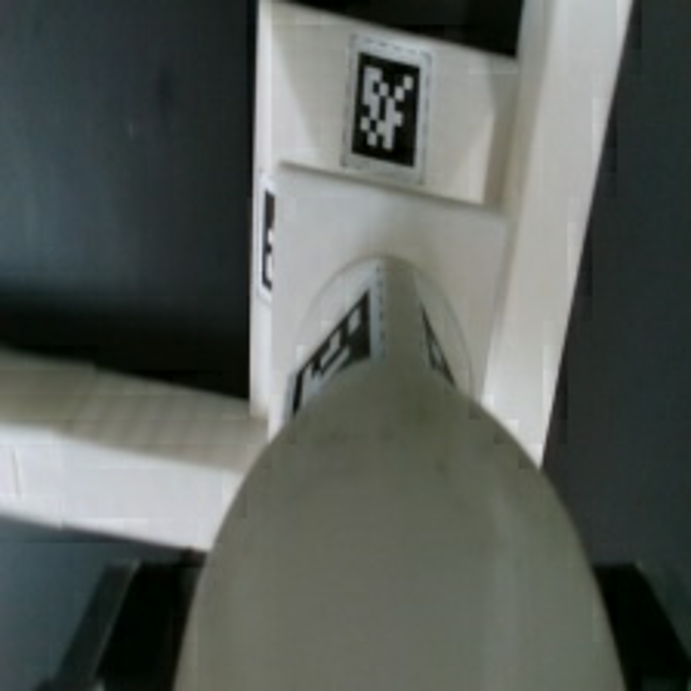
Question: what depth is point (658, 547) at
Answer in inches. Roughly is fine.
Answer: I'd estimate 8 in.

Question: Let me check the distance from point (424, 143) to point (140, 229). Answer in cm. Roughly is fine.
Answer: I get 11 cm.

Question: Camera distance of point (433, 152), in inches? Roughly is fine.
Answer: Its depth is about 6 in.

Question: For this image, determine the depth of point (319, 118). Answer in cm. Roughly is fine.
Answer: Approximately 15 cm.

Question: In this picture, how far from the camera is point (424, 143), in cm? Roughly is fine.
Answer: Looks like 16 cm.

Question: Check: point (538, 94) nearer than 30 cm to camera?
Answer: yes

